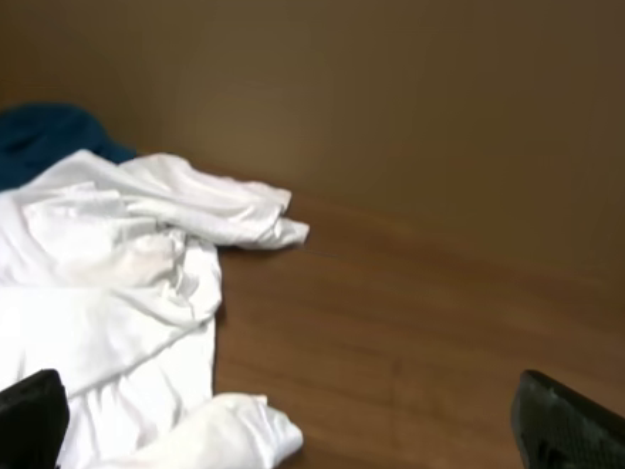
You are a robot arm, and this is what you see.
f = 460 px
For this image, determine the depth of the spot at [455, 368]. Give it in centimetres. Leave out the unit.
41.7
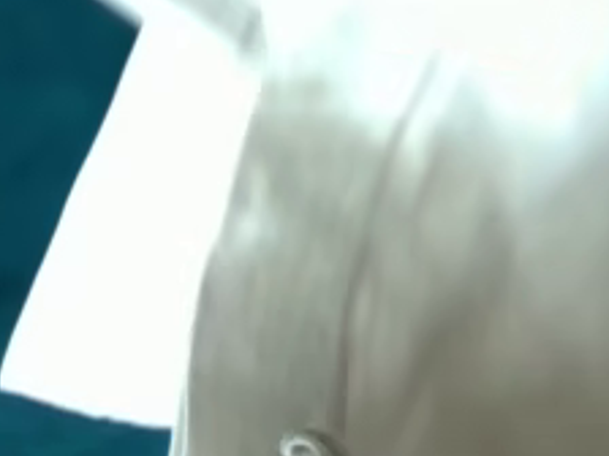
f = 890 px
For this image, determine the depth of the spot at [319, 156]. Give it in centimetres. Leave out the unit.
18.2
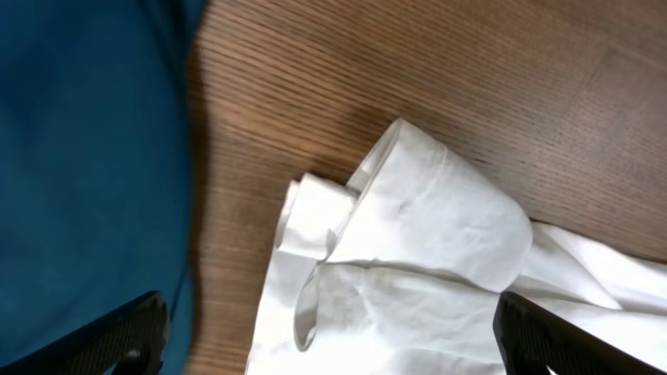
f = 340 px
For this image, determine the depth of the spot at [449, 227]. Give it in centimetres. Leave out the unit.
16.5
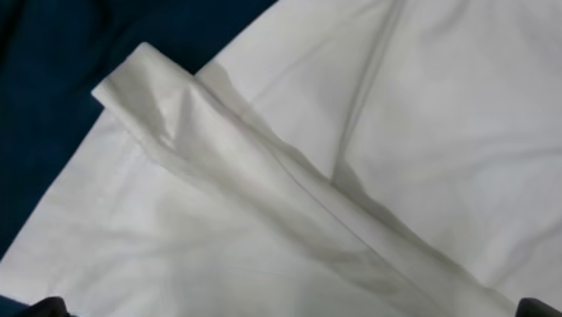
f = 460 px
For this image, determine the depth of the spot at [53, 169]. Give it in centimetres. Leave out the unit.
21.4
